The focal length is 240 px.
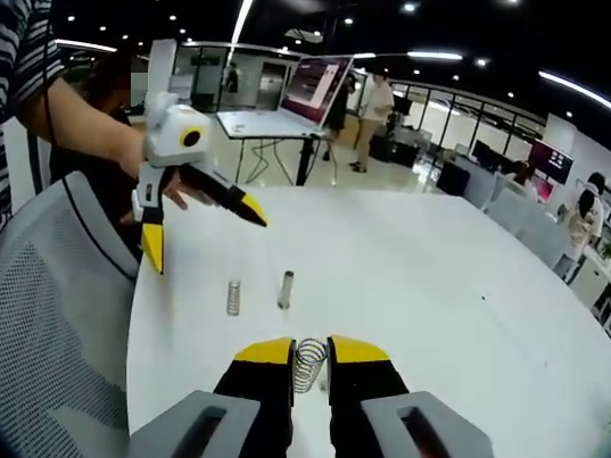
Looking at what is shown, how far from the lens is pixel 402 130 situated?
167.33 inches

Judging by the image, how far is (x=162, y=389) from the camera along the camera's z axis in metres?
0.170

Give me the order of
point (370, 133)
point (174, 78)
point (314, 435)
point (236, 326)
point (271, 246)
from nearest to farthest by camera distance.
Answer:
point (314, 435), point (236, 326), point (271, 246), point (370, 133), point (174, 78)

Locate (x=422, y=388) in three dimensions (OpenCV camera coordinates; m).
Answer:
(0.142, 0.191, 0.219)

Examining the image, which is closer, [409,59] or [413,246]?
[413,246]

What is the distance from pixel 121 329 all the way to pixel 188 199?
13.58 inches

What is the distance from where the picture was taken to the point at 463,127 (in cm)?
406.5

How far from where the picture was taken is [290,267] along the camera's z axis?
0.376 m

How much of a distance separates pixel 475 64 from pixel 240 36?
482.8 cm

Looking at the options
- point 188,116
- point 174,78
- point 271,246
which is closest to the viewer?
point 188,116

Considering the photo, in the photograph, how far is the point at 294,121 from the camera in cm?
72.3

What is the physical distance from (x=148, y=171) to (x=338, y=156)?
13.232 ft

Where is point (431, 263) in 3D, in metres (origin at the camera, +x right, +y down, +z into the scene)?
(0.270, 0.071, 0.463)

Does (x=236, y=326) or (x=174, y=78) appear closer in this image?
(x=236, y=326)

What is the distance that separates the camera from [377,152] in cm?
433.6

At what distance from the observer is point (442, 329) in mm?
306

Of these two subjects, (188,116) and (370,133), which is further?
(370,133)

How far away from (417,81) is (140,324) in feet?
20.870

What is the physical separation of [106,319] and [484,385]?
0.507 meters

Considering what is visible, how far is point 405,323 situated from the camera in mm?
310

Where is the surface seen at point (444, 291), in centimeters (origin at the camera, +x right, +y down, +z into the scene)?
(25.9, 11.5, 38.6)

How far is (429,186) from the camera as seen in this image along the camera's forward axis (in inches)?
150.35

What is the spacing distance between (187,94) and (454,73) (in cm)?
575.7
